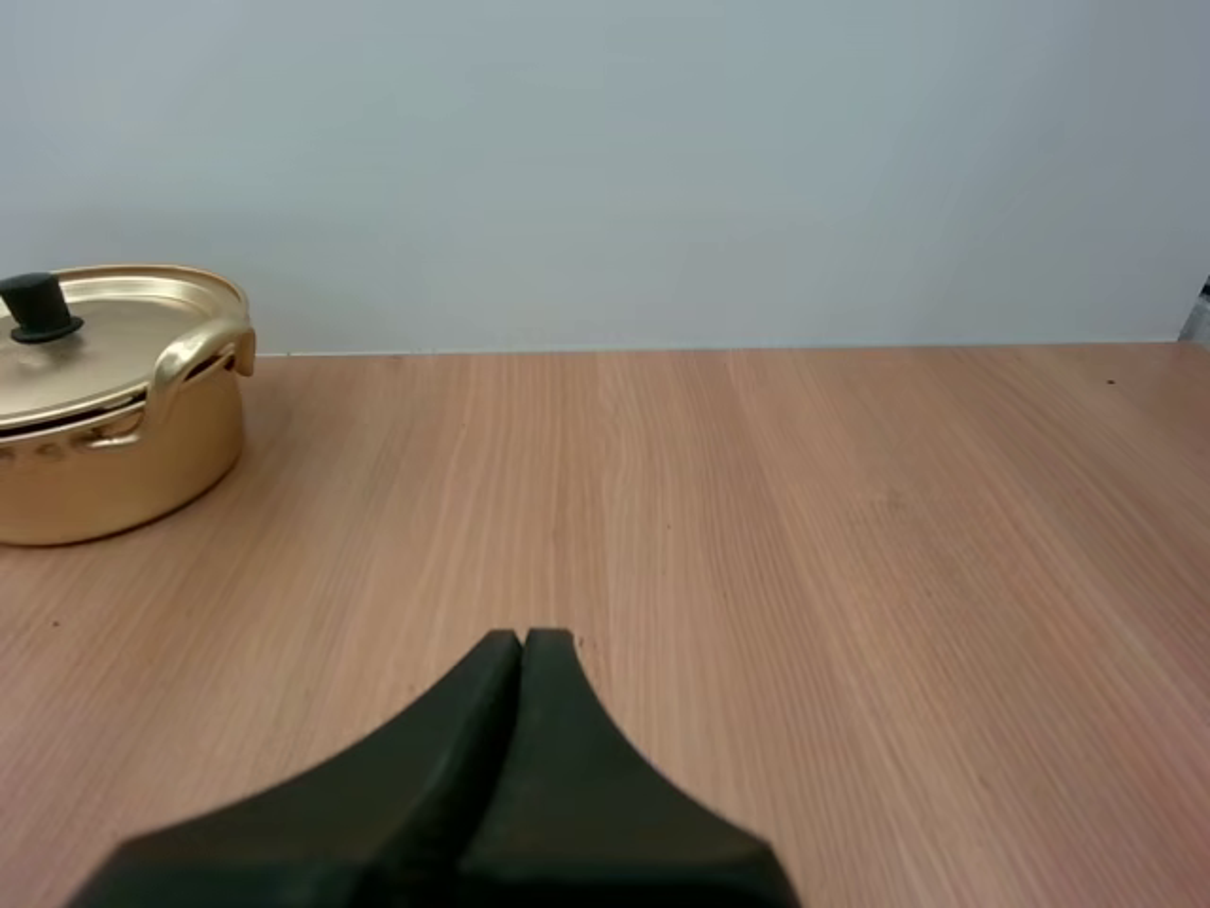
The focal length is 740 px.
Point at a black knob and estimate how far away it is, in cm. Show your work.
Position in the image: (34, 301)
Edges: (31, 273), (50, 339)
Size in the image = √((50 - 31)² + (339 - 273)²) = 69 px
Physical size ≈ 2.9 cm
Depth = focal length × physical size / size in the image = 740 × 2.9 / 69 = 31.1 cm
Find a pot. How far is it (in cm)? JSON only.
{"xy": [123, 358], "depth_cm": 31.9}
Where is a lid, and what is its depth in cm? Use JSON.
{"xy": [86, 331], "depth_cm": 33.3}
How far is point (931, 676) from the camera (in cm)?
27.0
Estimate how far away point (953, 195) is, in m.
0.439
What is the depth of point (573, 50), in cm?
38.6
